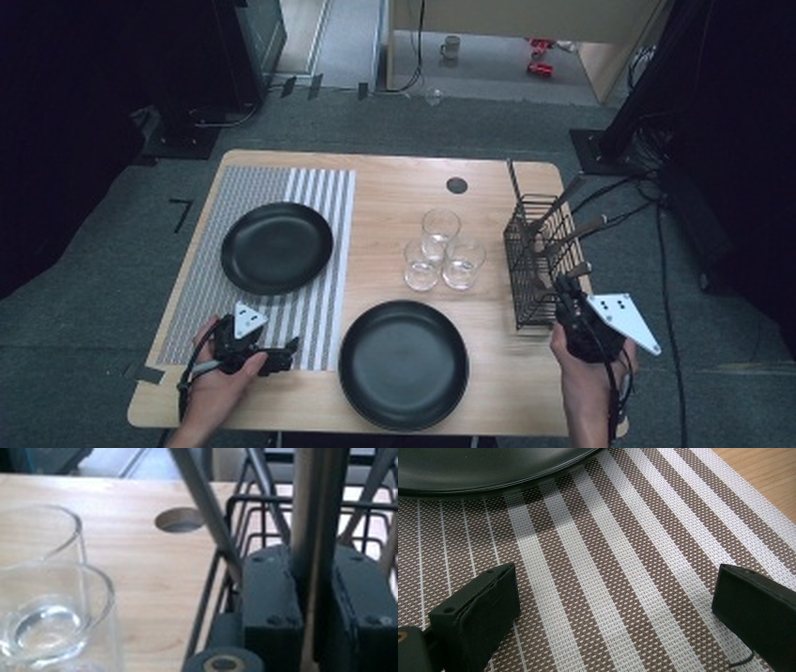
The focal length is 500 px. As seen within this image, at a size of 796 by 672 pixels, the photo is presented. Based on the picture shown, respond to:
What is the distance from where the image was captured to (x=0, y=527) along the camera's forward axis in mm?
330

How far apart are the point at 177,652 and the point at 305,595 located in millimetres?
250

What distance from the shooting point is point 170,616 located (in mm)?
364

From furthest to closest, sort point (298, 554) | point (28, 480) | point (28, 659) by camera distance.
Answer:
point (28, 480)
point (28, 659)
point (298, 554)

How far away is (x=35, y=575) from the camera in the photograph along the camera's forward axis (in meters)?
0.282

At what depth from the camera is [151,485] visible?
1.794 ft

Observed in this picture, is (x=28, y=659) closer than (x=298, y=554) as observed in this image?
No

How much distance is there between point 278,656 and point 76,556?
0.239m

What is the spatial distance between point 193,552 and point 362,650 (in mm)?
358

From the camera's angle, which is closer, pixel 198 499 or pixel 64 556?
pixel 198 499

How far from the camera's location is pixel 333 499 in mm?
79

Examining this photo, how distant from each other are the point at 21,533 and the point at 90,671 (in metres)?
0.129

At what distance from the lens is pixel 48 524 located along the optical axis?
33.2 centimetres

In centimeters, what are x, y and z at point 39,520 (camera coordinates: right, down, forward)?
(-10.0, -2.6, 33.3)

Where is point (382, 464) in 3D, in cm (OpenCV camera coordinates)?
(9.7, -5.0, 25.1)

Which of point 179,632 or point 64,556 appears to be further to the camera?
point 179,632

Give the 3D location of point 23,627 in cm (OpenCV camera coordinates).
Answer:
(-9.9, 3.9, 29.9)

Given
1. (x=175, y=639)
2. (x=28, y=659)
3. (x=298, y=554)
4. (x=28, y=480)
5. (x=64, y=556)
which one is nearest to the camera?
(x=298, y=554)

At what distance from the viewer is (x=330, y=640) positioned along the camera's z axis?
9.0cm

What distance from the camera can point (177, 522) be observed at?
478 millimetres

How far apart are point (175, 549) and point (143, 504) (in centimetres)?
9.4

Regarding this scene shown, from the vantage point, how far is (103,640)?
0.244 m
